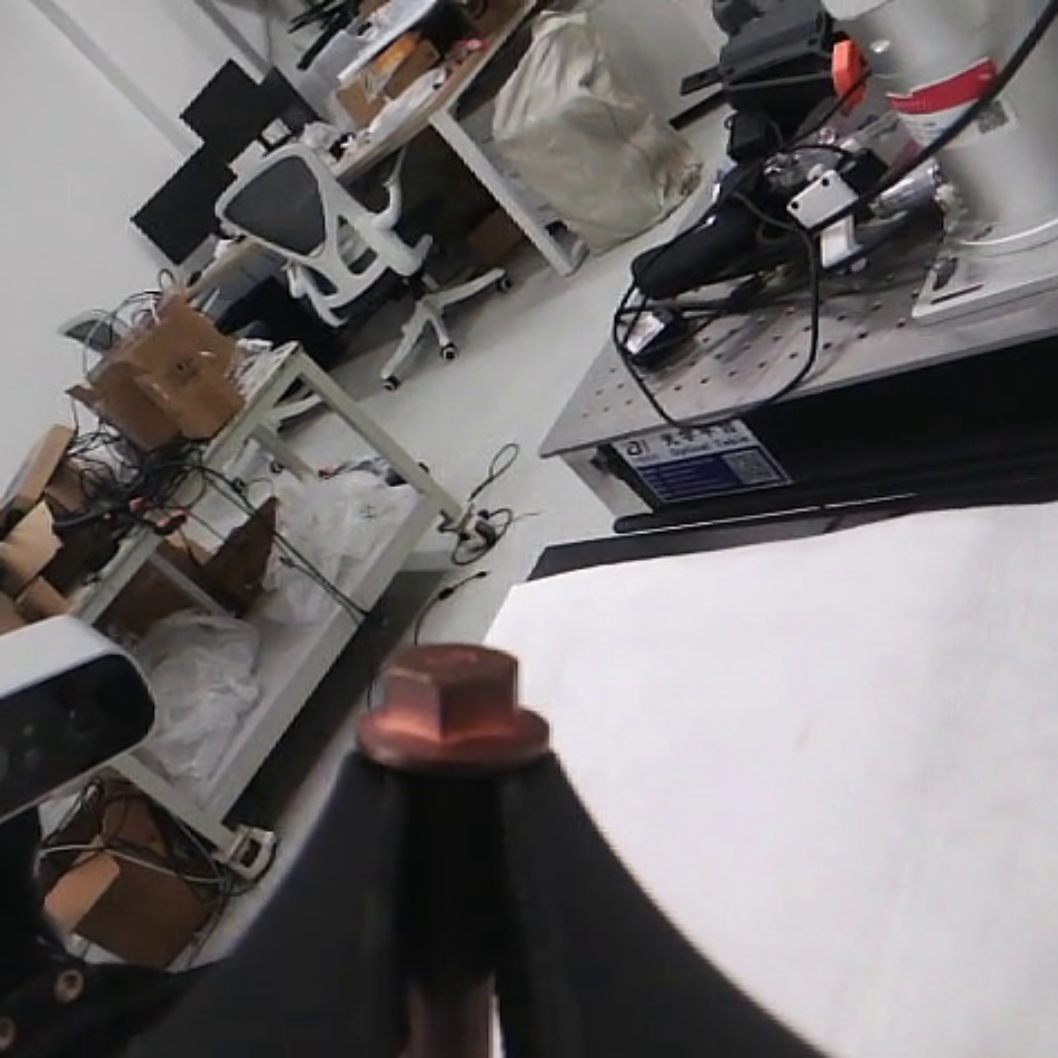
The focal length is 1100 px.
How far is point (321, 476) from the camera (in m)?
3.28
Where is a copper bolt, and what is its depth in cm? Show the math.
Location: (451, 716)
Endpoints: (453, 646), (453, 769)
Apparent size = 769 - 646 = 123 px
Real size: about 1.3 cm
Depth = focal length * real size / apparent size = 1100 * 1.3 / 123 = 11.6 cm
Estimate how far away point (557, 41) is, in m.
3.16
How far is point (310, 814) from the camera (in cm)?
241.7
